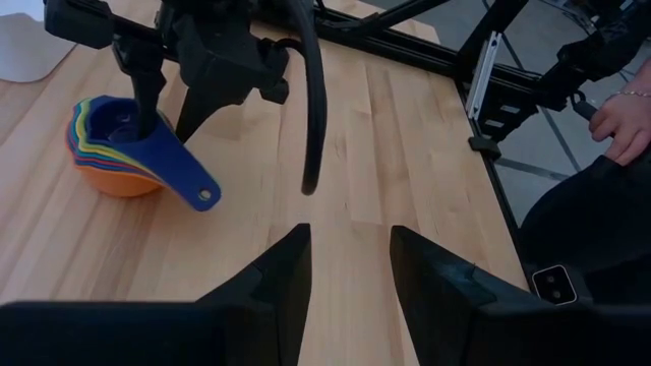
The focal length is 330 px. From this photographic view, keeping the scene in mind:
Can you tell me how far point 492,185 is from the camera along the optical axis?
508 millimetres

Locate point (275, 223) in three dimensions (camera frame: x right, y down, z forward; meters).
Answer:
(-0.056, 0.039, 0.352)

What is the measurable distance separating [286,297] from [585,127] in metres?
3.506

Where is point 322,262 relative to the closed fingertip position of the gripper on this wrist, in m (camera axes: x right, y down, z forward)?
(-0.015, 0.061, 0.235)

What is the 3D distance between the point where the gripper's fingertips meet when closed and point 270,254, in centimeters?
3.8

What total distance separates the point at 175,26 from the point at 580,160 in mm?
2951

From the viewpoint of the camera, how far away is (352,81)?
535mm

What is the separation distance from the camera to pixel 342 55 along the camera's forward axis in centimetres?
56.9

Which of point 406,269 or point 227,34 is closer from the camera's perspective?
point 406,269

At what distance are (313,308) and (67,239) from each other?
0.224 meters

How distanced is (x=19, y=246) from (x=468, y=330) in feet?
1.128

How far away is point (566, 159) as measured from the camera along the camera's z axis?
2361 millimetres

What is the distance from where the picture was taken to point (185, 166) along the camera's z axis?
28.4 cm

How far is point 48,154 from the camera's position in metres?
0.313

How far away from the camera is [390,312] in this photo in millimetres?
339

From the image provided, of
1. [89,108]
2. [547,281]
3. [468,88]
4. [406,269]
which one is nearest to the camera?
[406,269]

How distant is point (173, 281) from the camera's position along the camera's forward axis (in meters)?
0.289

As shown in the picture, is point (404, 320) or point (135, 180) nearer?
point (135, 180)

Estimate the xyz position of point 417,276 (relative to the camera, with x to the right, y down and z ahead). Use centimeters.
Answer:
(2.3, 2.3, 8.5)

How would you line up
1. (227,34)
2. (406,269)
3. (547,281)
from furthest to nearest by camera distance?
1. (547,281)
2. (227,34)
3. (406,269)

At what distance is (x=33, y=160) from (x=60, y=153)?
21mm

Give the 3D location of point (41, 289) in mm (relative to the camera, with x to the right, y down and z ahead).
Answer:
(-224, 80, 255)

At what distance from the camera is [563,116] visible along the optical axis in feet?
8.925

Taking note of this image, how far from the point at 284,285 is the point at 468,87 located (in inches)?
26.24

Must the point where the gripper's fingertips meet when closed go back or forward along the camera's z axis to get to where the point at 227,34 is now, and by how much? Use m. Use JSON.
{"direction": "forward", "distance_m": 0.121}

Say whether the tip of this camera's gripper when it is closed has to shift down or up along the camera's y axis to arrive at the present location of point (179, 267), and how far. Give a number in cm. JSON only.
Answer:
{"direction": "down", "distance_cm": 5.5}
